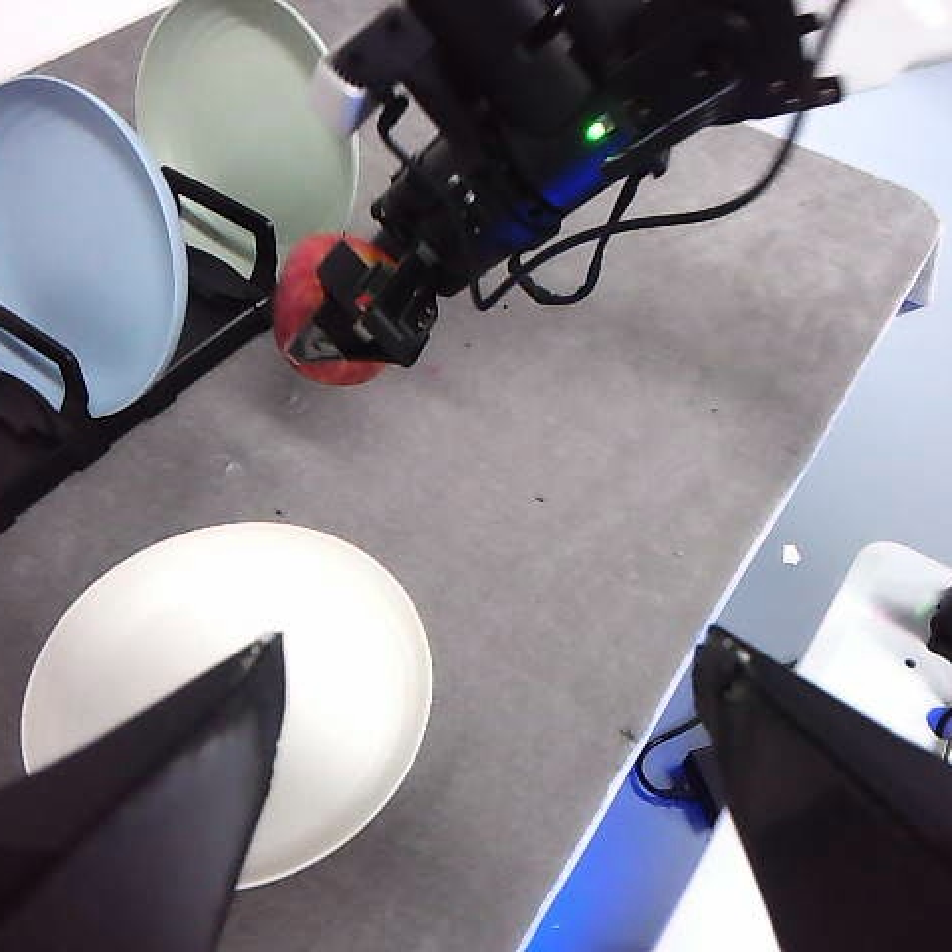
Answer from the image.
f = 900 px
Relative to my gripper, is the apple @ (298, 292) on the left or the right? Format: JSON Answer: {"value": "left"}
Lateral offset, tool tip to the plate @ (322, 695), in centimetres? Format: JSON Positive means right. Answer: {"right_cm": -9.2}
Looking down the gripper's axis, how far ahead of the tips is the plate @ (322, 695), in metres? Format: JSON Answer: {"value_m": 0.296}
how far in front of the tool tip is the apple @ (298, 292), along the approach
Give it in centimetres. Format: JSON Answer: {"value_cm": 37.0}
